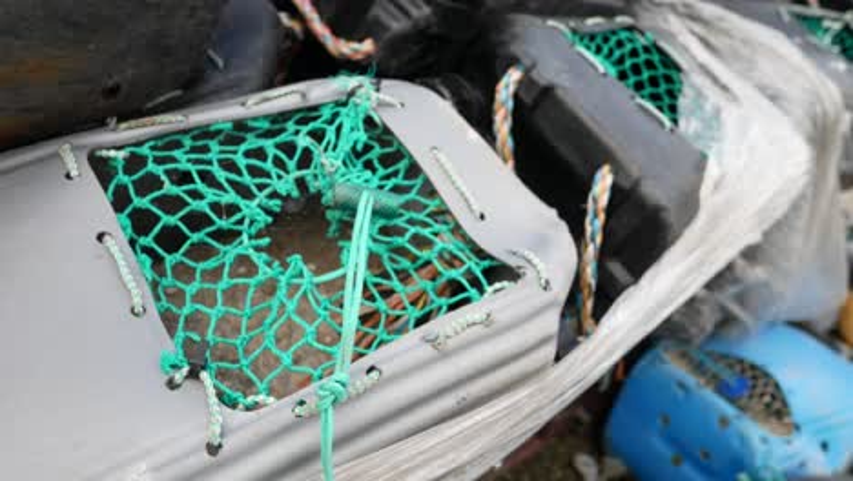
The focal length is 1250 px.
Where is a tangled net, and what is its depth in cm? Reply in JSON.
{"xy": [267, 234], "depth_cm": 81.9}
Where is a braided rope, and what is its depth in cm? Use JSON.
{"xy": [593, 243], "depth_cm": 87.8}
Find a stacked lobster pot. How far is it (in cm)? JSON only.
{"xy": [596, 128], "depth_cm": 89.6}
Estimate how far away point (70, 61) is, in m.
0.750
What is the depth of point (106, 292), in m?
0.709
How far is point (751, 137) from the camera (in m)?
0.974
